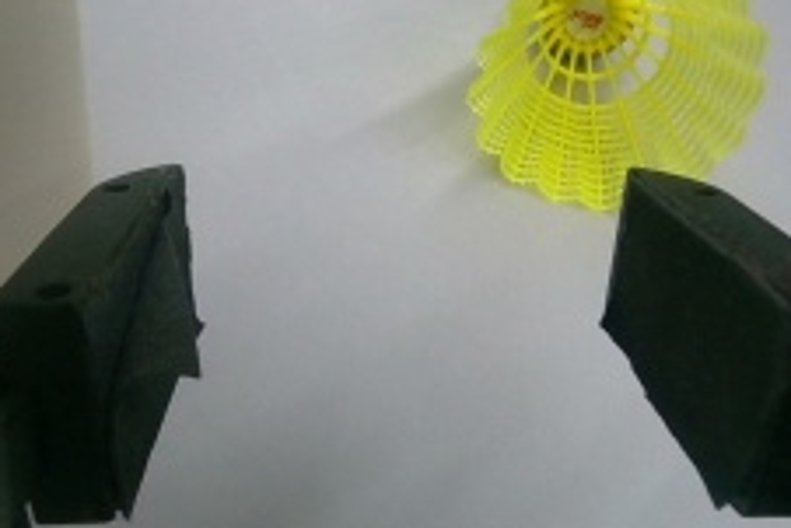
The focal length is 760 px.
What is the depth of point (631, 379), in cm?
16.5
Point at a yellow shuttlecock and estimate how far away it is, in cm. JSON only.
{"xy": [617, 89], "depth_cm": 20.7}
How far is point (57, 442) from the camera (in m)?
0.077
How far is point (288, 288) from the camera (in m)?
0.162
